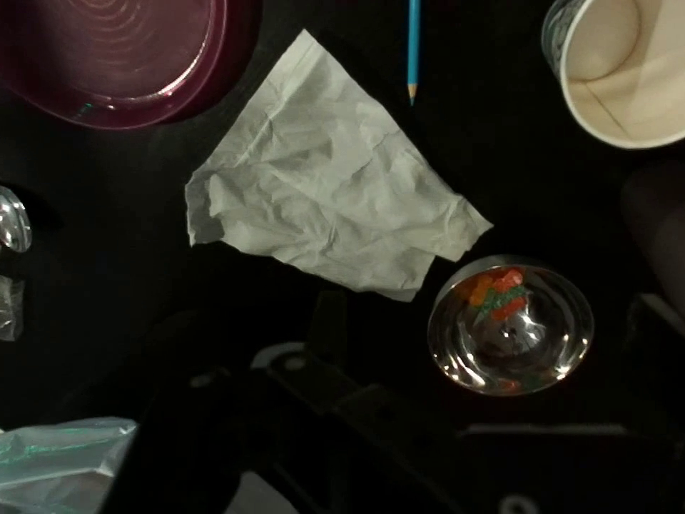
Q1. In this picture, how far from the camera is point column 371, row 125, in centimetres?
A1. Its depth is about 37 centimetres.

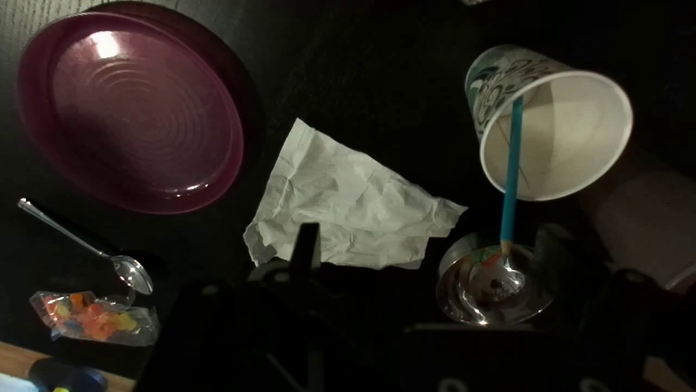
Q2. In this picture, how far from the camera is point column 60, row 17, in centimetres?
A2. Its depth is about 31 centimetres.

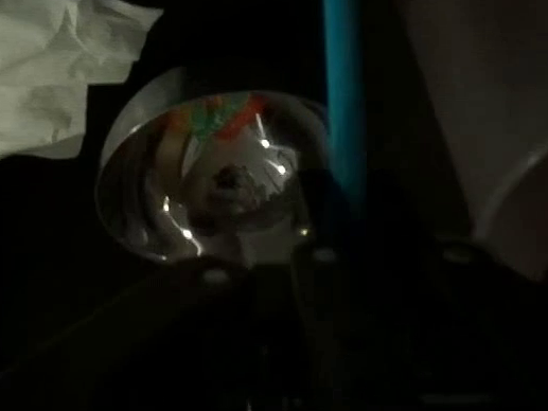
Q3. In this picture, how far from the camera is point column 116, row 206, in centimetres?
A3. Its depth is about 35 centimetres.

